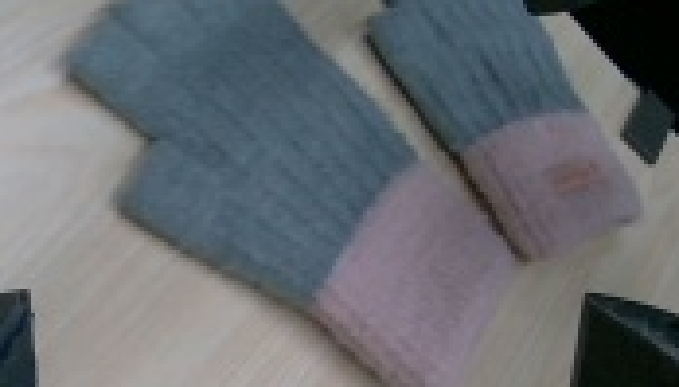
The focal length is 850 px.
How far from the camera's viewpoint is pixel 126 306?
0.231 meters

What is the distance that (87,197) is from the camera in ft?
0.789

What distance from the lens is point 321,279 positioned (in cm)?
25.4

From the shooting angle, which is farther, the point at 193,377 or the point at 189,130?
the point at 189,130

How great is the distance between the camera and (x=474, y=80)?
0.353 m

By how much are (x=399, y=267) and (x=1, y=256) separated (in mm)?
123

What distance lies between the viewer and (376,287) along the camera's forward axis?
10.32 inches

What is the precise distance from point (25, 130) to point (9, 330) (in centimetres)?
16.4

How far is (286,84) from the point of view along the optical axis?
0.294 m

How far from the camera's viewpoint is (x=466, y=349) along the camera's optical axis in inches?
10.55

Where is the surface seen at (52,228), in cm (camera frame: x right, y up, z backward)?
(-8.0, -1.0, -22.9)

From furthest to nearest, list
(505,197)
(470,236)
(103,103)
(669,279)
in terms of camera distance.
(669,279) → (505,197) → (470,236) → (103,103)

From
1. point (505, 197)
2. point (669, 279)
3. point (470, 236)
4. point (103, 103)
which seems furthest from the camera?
point (669, 279)

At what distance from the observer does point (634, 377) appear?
9.2cm

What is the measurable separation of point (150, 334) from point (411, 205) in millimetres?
104

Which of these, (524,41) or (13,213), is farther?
(524,41)

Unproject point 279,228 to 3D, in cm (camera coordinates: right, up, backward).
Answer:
(-1.9, -1.1, -25.9)

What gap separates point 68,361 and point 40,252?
3.2 centimetres

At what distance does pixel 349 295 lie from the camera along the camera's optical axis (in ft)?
0.838

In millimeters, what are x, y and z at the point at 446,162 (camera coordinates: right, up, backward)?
(40, 11, -339)

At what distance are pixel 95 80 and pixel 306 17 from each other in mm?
103

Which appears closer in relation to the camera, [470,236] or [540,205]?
[470,236]

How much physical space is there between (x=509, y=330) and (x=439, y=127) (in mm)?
81
